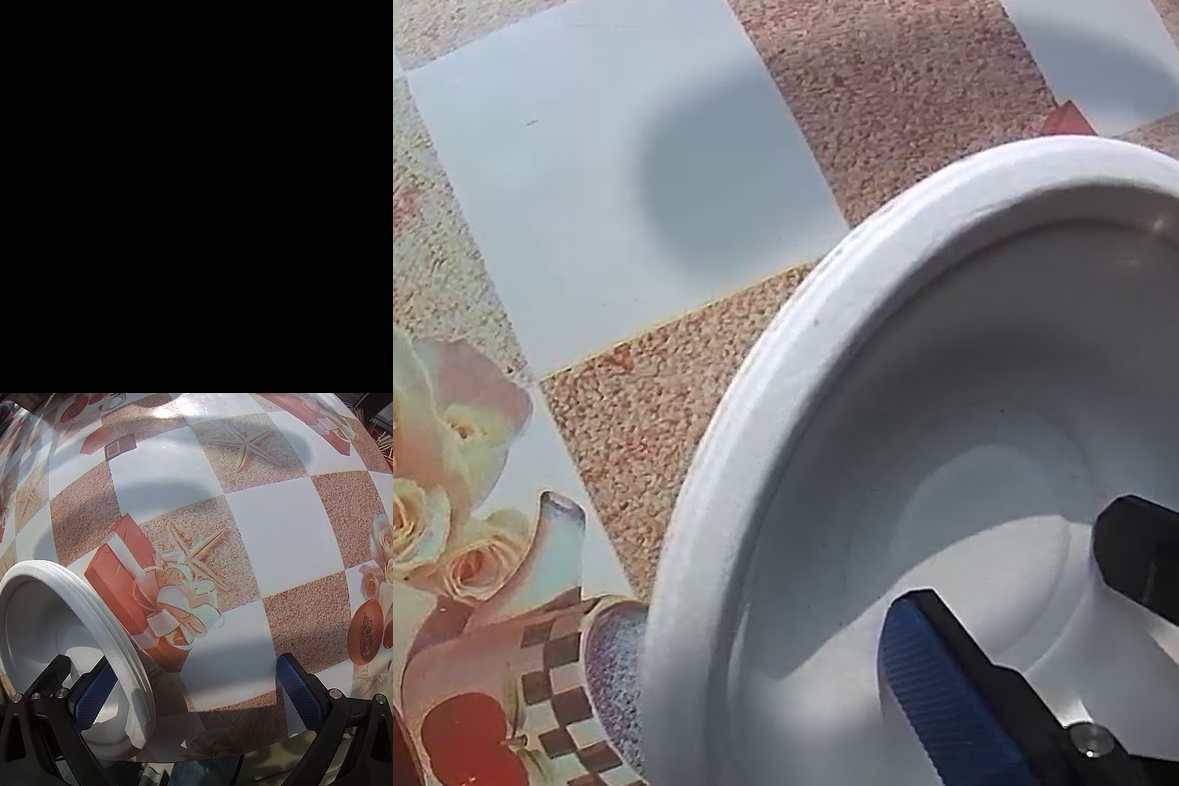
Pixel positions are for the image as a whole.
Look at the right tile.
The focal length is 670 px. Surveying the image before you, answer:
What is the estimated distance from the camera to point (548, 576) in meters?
0.107

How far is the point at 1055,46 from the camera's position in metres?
0.132

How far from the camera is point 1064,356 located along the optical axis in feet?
0.372

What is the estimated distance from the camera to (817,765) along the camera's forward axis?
0.102 m

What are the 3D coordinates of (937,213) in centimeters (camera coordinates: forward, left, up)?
(7.0, -1.7, 1.9)

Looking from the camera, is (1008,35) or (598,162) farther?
(1008,35)

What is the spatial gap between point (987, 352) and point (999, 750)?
63 millimetres

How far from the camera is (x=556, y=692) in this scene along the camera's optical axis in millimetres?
108

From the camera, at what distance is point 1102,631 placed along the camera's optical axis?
127mm

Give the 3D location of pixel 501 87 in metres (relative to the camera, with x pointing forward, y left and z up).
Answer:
(0.103, 0.048, 0.056)

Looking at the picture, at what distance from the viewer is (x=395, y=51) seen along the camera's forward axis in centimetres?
9.8

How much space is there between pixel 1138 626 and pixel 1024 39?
0.127 m

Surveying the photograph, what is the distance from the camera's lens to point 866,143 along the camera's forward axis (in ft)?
0.393

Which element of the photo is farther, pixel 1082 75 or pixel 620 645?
pixel 1082 75

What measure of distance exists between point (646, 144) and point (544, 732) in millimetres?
109

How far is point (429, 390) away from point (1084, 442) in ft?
0.402
